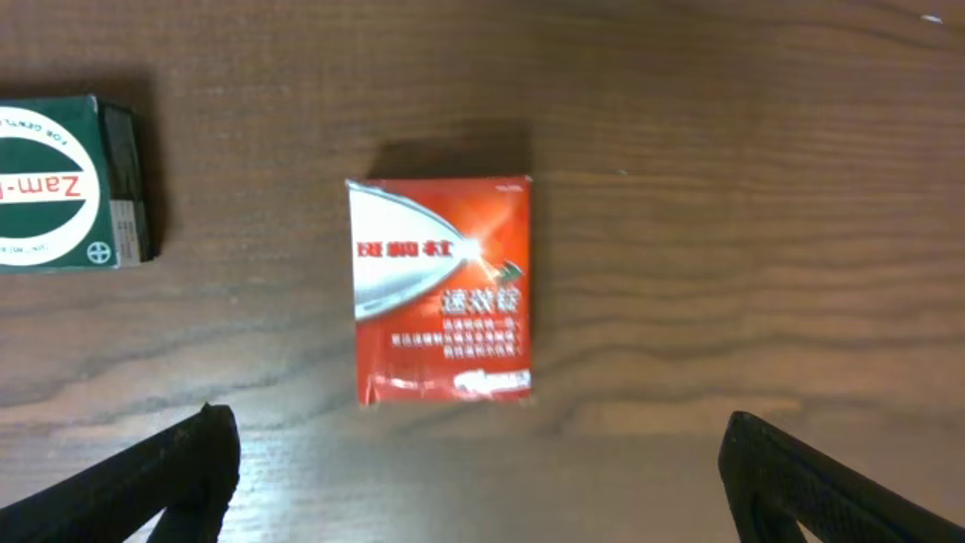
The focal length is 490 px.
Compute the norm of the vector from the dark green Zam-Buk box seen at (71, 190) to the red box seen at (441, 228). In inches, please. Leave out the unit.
5.3
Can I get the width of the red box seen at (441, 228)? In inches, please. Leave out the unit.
2.6
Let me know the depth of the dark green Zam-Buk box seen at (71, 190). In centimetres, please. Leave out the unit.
17.6
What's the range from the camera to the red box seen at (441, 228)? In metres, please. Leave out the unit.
0.183
